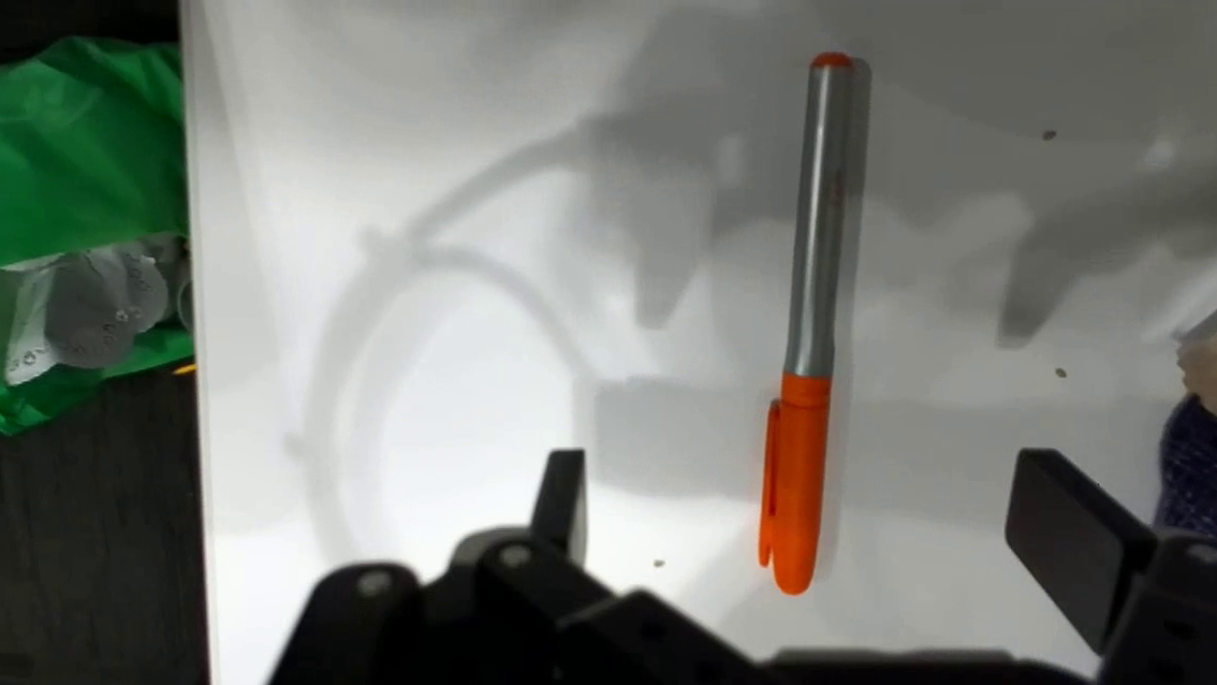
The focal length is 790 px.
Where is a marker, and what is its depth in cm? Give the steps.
Position in the image: (810, 333)
Edge pixels: (783, 593), (829, 53)
Size in pixels = sqrt((829 - 783)**2 + (593 - 53)**2) = 542 px
Physical size ~ 13.8 cm
Depth = focal length * physical size / size in pixels = 790 * 13.8 / 542 = 20.1 cm
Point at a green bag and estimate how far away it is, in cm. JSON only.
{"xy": [74, 161], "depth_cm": 77.8}
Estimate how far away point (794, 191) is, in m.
0.195
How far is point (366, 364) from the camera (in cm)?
21.6
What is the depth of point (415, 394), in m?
0.217
